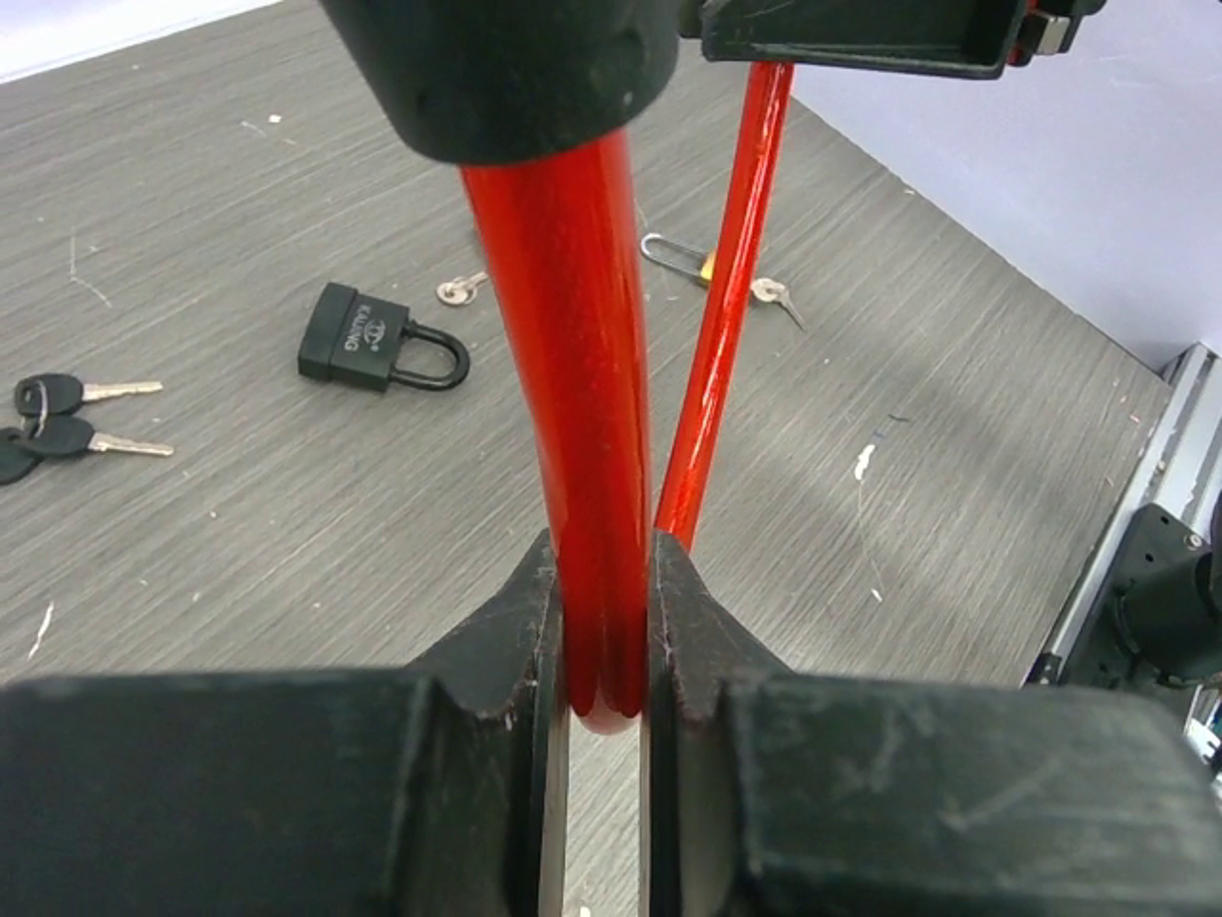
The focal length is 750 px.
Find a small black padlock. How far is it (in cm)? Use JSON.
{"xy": [354, 339], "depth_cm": 40.7}
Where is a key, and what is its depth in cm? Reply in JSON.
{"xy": [65, 390], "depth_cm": 37.5}
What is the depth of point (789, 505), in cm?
45.5
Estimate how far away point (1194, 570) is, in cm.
41.7
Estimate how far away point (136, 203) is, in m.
0.447
